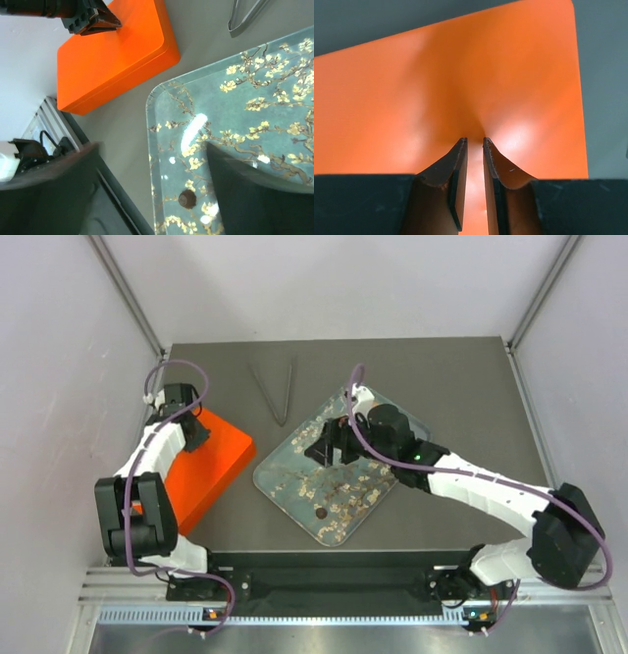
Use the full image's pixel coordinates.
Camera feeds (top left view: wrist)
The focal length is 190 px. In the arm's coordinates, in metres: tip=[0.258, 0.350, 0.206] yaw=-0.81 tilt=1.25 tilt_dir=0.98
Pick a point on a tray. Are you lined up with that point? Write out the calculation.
Tray: pixel (151, 105)
Spot straight below the gripper: (216, 163)
Gap right in the image ≈ -0.119 m
Gap up in the image ≈ 0.119 m
Image right, in the arm's axes = (cos(yaw), sin(yaw)) = (cos(-0.81), sin(-0.81)) = (0.689, -0.724)
Image up, in the arm's axes = (-sin(yaw), cos(yaw)) = (0.724, 0.689)
Move = gap right × image right + gap up × image up = -0.119 × (0.689, -0.724) + 0.119 × (0.724, 0.689) = (0.004, 0.168) m
Target = tip + move = (0.258, 0.350) + (0.004, 0.168) = (0.262, 0.518) m
Distance to move = √(0.004² + 0.168²) = 0.168 m
Lined up (within 0.02 m)? 0.168 ≥ 0.02, so no
